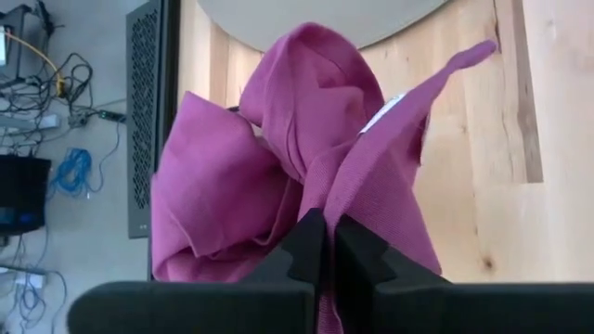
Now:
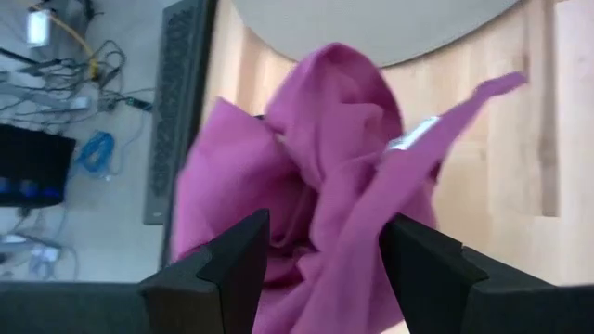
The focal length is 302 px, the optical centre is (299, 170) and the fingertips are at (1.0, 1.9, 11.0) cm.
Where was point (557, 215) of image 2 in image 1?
[542, 180]
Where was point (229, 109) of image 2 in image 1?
[199, 103]
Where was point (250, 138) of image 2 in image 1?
[224, 132]
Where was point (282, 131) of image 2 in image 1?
[259, 122]
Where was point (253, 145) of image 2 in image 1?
[228, 139]
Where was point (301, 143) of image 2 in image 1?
[278, 133]
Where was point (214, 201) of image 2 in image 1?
[190, 202]
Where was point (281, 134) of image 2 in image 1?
[258, 126]
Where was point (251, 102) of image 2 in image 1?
[225, 99]
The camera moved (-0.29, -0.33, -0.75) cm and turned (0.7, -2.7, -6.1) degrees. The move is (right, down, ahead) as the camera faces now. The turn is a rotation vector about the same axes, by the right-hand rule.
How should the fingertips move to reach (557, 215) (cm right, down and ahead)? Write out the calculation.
Match in image 1: (542, 180)
Lens distortion: small
With the camera's turn undone = (542, 180) rotated by (-0.7, 2.7, 6.1) degrees = (564, 212)
Disparity in x = 564 - 557 = 7 px, too small to triangulate
Depth by eye ≈ 20.9 cm
Right of the camera ≈ 18.1 cm
Down from the camera ≈ 3.2 cm
From the fingertips = (right, down, depth) - fingertips = (18.1, 3.2, 20.9) - (1.0, 1.9, 11.0) = (17.1, 1.3, 9.9) cm
Would closing now pinch that exact spot? no
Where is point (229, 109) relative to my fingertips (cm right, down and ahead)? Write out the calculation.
Match in image 1: (199, 103)
Lens distortion: small
With the camera's turn undone = (199, 103) rotated by (-0.7, 2.7, 6.1) degrees = (222, 98)
Disparity in y = 98 - 109 = -11 px
Pixels from centre = 98 - 170 = -72 px
Depth = (focal length × move down - pixels from centre × move ahead) / disparity = (302 × (-0.33) - (-72) × (-0.75)) / (-11) = (-99.66 - 54) / (-11) = -153.66 / (-11) = 14.0 cm
Right of the camera = (x - centre x) × depth / focal length = (229 - 299) × 14.0 / 302 = -3.2 cm
Down from the camera = (y - centre y) × depth / focal length = (109 - 170) × 14.0 / 302 = -2.8 cm
From the fingertips = (right, down, depth) - fingertips = (-3.2, -2.8, 14.0) - (1.0, 1.9, 11.0) = (-4.2, -4.7, 3.0) cm
Would closing now pinch that exact spot? no
